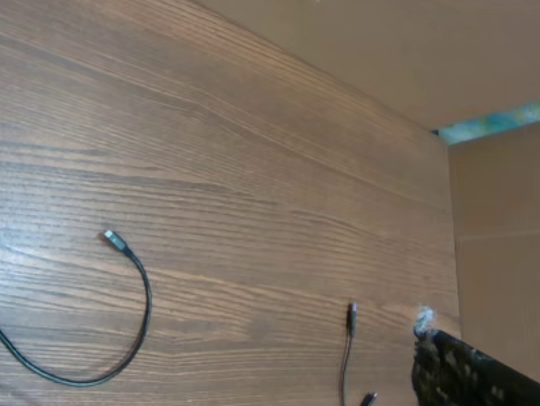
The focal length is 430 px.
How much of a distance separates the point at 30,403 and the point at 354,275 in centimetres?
49.9

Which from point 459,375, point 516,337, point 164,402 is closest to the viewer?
point 459,375

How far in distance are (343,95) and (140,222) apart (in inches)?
18.16

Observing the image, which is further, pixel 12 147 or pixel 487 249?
pixel 487 249

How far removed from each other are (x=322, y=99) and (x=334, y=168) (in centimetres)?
11.9

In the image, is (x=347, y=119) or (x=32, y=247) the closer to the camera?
(x=32, y=247)

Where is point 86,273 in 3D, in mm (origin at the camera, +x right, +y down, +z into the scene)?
(-192, 73, 432)

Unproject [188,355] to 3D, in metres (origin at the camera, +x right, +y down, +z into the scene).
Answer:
(-0.095, 0.177, 0.498)

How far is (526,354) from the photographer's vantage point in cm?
82.8

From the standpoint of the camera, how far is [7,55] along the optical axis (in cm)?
41.0

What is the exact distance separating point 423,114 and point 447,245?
26.9 cm

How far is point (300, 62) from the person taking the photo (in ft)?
2.381

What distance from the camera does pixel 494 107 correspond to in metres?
0.866

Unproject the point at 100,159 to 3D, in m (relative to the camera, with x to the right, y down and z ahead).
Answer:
(-0.189, -0.048, 0.462)

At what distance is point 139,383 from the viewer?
452mm

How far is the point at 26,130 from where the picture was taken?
0.412m

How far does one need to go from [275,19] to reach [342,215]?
1.054ft

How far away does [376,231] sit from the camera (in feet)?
2.572

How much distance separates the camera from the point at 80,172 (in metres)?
0.444

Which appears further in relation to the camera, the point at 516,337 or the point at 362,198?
the point at 516,337

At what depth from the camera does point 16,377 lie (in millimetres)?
373

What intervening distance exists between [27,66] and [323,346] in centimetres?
53.3

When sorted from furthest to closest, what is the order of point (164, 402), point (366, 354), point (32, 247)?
point (366, 354) → point (164, 402) → point (32, 247)
